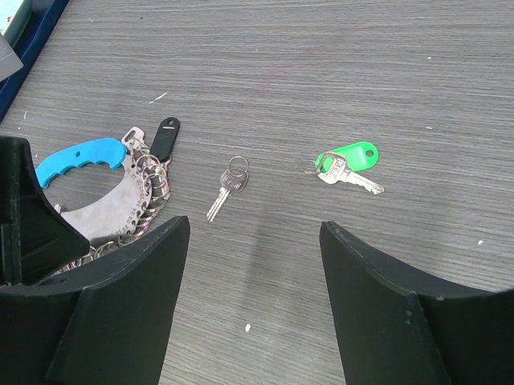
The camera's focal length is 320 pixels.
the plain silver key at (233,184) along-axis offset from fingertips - 97 millimeters
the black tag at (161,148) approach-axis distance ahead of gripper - 142 millimeters
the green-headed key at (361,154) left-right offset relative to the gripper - right 83 millimeters
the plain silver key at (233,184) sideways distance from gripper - left 19 millimeters
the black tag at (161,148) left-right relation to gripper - left
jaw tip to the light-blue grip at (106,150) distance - 232 millimeters
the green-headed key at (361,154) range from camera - 245 millimeters
